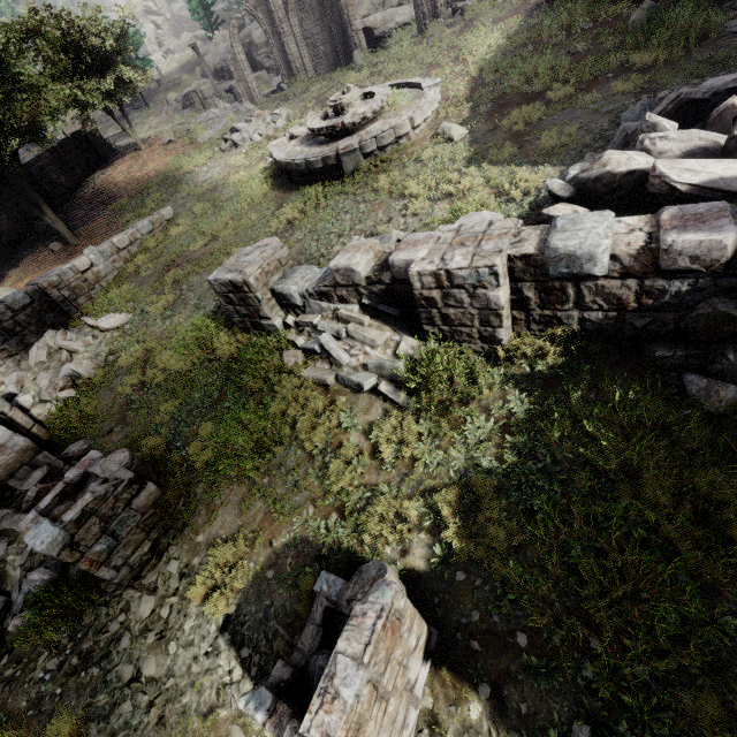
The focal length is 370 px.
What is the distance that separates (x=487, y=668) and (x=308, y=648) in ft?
6.07

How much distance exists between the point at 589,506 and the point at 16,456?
32.2ft

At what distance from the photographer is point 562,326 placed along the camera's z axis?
5254 millimetres

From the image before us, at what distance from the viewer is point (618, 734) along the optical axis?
314cm

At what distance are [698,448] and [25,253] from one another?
2874 cm

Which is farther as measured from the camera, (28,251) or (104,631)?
(28,251)

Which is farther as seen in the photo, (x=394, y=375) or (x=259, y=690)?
(x=394, y=375)

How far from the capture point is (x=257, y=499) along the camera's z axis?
5.55m

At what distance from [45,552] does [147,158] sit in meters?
26.7

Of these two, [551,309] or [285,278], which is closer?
[551,309]

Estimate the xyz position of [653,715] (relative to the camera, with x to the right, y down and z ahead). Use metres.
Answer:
(2.30, 2.81, 2.98)

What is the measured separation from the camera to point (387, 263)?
242 inches

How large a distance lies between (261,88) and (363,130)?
96.5 ft

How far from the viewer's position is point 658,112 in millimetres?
6438

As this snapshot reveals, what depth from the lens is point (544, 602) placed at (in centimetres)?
380

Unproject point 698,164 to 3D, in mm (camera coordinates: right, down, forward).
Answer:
(4393, -2721, 4906)

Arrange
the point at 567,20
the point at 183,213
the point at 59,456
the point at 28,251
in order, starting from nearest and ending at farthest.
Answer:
the point at 59,456, the point at 567,20, the point at 183,213, the point at 28,251

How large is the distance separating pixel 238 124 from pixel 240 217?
30.6ft

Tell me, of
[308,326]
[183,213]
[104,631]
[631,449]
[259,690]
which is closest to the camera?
[259,690]

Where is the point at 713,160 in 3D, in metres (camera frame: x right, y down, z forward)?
(4.55, -2.74, 4.86)

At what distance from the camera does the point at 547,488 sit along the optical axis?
430cm

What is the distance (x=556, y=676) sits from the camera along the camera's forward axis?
11.3ft

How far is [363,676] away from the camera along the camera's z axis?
8.39 ft
